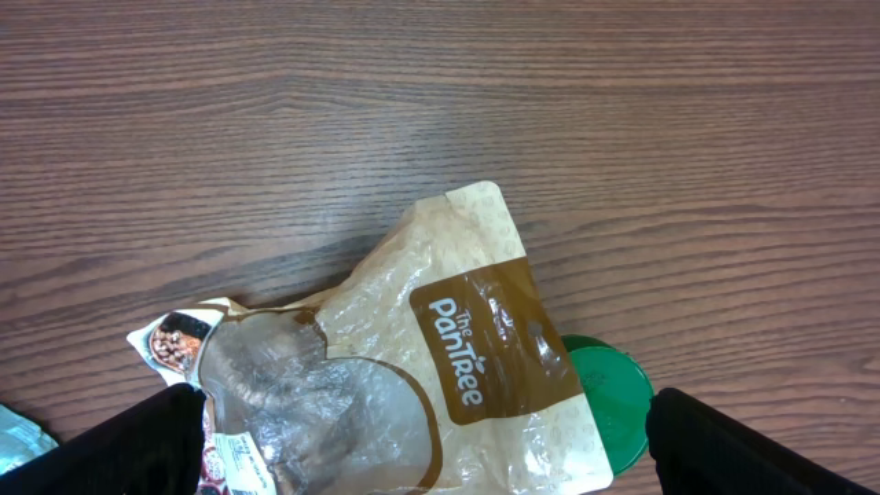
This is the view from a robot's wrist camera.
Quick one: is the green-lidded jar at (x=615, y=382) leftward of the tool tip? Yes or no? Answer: no
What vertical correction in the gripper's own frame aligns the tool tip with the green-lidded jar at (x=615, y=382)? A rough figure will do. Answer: down by 8 centimeters
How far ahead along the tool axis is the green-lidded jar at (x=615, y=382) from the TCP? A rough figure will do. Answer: roughly 9 centimeters
